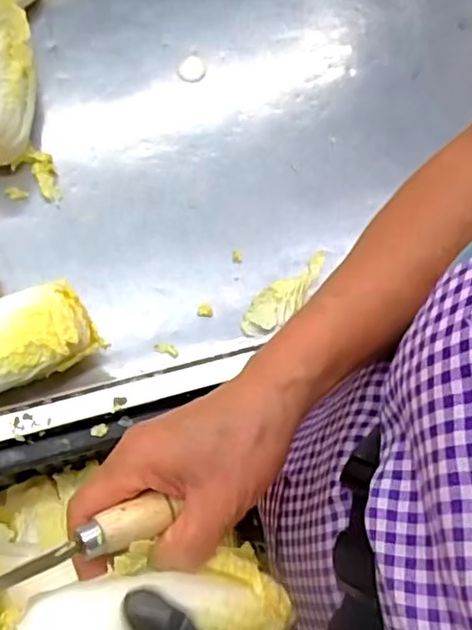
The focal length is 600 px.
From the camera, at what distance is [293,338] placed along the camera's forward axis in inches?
12.77

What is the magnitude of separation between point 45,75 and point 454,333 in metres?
0.50

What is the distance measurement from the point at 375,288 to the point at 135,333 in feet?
0.74

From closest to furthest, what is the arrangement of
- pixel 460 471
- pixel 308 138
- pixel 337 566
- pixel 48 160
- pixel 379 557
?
1. pixel 460 471
2. pixel 379 557
3. pixel 337 566
4. pixel 48 160
5. pixel 308 138

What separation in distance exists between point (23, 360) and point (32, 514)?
0.647 ft

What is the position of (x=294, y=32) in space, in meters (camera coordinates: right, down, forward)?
(0.054, -0.281, 0.638)

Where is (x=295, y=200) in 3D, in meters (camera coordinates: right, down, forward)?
(0.052, -0.104, 0.580)

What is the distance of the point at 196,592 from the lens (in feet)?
0.94

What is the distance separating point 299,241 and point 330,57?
0.20 metres

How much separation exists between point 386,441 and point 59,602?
17.3 cm

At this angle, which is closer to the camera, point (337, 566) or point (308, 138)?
point (337, 566)

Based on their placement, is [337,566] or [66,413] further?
[66,413]

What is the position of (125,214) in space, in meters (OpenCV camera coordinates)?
(-0.101, -0.089, 0.535)

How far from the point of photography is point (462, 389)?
0.752 feet

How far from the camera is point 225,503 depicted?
29.0 cm

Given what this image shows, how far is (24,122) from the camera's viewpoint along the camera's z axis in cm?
50.6

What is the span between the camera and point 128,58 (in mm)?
605

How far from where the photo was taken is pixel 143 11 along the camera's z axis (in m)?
0.62

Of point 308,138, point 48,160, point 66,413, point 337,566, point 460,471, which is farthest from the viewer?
point 308,138

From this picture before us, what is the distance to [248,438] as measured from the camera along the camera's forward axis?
0.30 meters

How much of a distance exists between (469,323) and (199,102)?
440mm

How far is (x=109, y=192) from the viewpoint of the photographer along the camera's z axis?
1.762ft

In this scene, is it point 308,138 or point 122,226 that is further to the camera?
point 308,138
